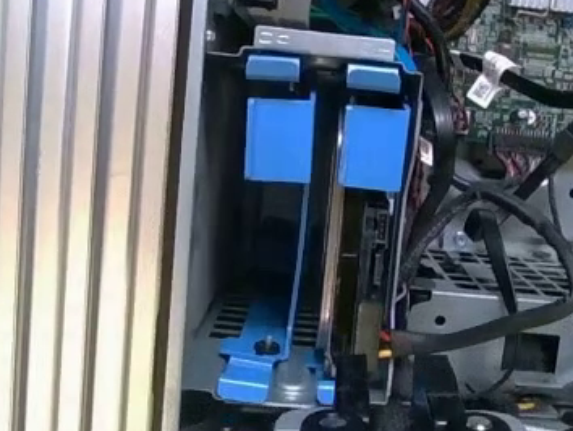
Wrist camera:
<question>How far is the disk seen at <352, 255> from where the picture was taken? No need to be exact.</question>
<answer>Approx. 21 cm</answer>
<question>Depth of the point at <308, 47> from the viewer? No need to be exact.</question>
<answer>Approx. 20 cm</answer>
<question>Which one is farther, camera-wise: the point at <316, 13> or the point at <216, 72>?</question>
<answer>The point at <316, 13></answer>
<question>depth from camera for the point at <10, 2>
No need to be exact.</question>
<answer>Approx. 35 cm</answer>
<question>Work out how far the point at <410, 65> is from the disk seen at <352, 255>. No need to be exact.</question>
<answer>Approx. 8 cm</answer>
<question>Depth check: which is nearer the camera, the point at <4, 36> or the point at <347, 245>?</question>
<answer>The point at <347, 245></answer>
